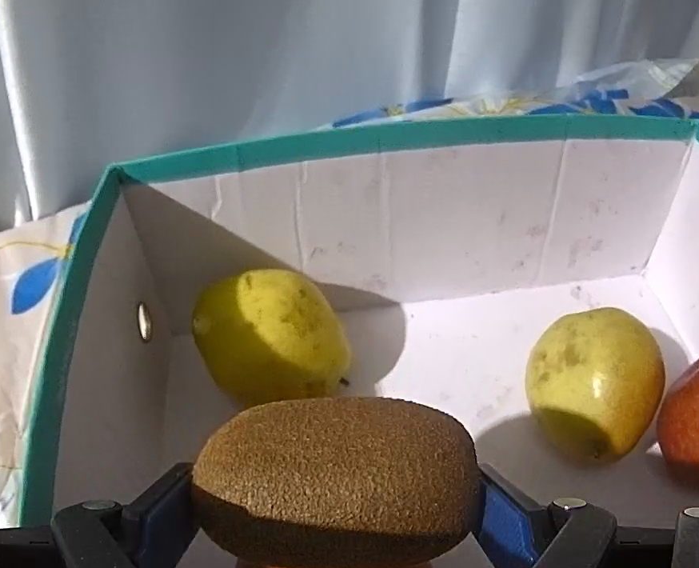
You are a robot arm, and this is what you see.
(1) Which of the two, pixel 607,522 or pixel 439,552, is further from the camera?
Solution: Pixel 439,552.
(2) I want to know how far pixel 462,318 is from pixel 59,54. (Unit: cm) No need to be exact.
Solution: Roughly 29 centimetres.
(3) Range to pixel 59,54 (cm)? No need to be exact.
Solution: Roughly 33 centimetres.
